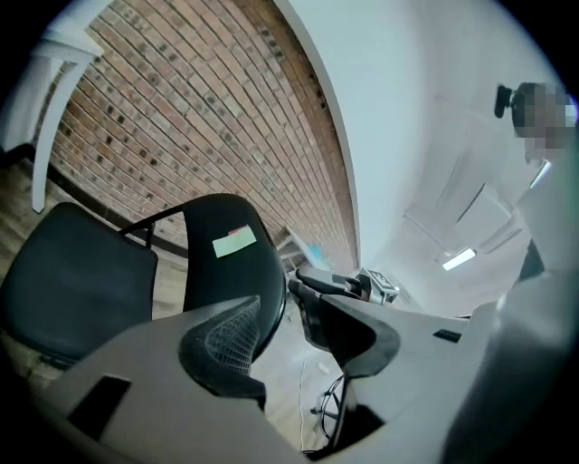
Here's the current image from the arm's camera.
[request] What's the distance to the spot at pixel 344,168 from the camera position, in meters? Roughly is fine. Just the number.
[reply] 1.05
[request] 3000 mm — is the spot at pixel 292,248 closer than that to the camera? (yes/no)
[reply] yes
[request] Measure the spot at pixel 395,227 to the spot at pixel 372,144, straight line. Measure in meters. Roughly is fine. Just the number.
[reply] 2.52
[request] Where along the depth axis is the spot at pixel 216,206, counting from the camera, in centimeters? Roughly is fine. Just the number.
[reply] 27
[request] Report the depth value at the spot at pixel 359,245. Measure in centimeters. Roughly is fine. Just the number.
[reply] 208
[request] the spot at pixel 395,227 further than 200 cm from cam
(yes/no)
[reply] yes
